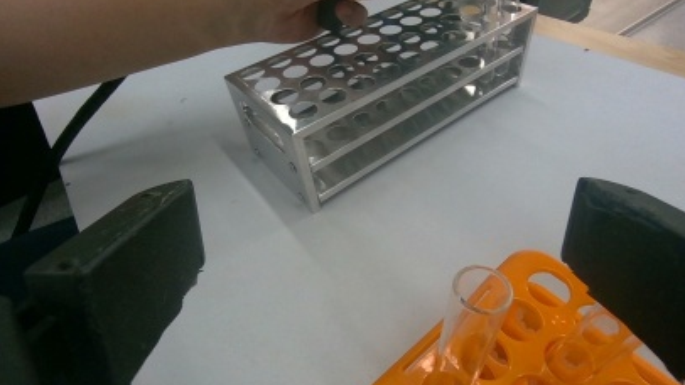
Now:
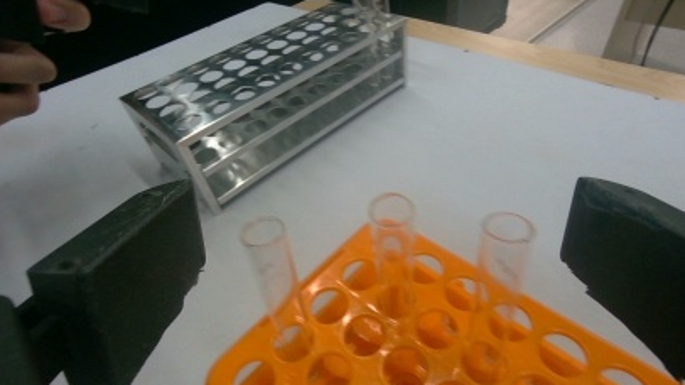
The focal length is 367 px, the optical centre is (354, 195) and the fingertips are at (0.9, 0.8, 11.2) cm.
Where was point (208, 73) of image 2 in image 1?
[318, 56]
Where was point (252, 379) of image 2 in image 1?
out of view
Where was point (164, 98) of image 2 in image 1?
[273, 81]
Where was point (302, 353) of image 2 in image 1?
out of view
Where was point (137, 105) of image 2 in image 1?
[244, 87]
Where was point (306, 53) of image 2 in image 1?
[424, 42]
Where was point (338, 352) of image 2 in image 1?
out of view
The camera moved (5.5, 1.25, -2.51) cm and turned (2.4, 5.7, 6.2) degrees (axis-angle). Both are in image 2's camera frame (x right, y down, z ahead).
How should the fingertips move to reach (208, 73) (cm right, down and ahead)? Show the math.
Same point in image 1: (318, 56)
Lens distortion: small
Without the rotation = (318, 56) rotated by (-2.4, -5.7, -6.2) degrees = (267, 78)
Disparity in x = 267 − 208 = 59 px
Pixels from centre = 267 − 354 = -87 px
Depth = (focal length × move right − pixels from centre × move ahead) ÷ disparity = (367 × 5.5 − (-87) × (-2.51)) ÷ 59 = (2018.5 − 218.37) ÷ 59 = 1800.13 ÷ 59 = 30.5 cm
Right of the camera = (x − centre x) × depth ÷ focal length = (208 − 354) × 30.5 ÷ 367 = -12.1 cm
Down from the camera = (y − centre y) × depth ÷ focal length = (73 − 195) × 30.5 ÷ 367 = -10.1 cm
From the fingertips = (right, down, depth) − fingertips = (-12.1, -10.1, 30.5) − (0.9, 0.8, 11.2) = (-13.0, -10.9, 19.3) cm
Is that point where the fingertips would close? no
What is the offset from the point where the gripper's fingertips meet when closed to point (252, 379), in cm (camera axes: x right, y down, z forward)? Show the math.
Same point in image 1: out of view, so can't triangulate
Depth ≈ 15.6 cm
Right of the camera = (x − centre x) × depth ÷ focal length = (252 − 354) × 15.6 ÷ 367 = -4.3 cm
Down from the camera = (y − centre y) × depth ÷ focal length = (379 − 195) × 15.6 ÷ 367 = 7.8 cm
From the fingertips = (right, down, depth) − fingertips = (-4.3, 7.8, 15.6) − (0.9, 0.8, 11.2) = (-5.2, 7.0, 4.4) cm
Is that point where the fingertips would close? no
